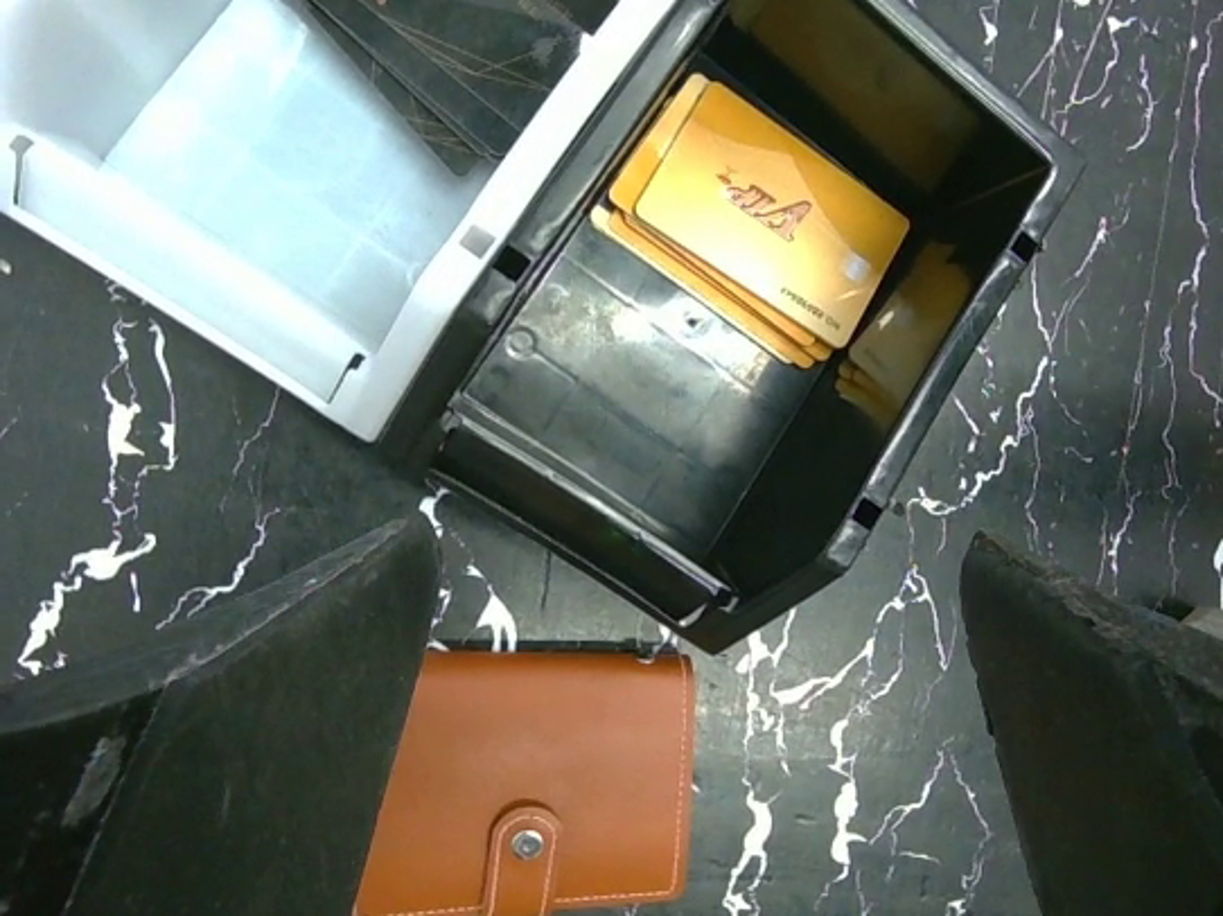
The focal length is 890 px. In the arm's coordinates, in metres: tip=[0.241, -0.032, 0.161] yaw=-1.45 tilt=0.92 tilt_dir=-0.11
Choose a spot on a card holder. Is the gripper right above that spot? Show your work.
Card holder: pixel (538, 795)
Spot straight below the gripper: (593, 502)
Offset right in the picture ≈ -0.012 m
Offset up in the picture ≈ -0.091 m
Picture right, in the arm's axes = (cos(yaw), sin(yaw)) = (cos(-1.45), sin(-1.45)) = (0.121, -0.993)
Picture up, in the arm's axes = (-sin(yaw), cos(yaw)) = (0.993, 0.121)
Move = offset right × picture right + offset up × picture up = -0.012 × (0.121, -0.993) + (-0.091) × (0.993, 0.121) = (-0.092, 0.001) m
Target = tip + move = (0.241, -0.032) + (-0.092, 0.001) = (0.149, -0.031) m
Length of the move = √((-0.092)² + 0.001²) = 0.092 m
Lined up (within 0.02 m)? 0.092 ≥ 0.02, so no
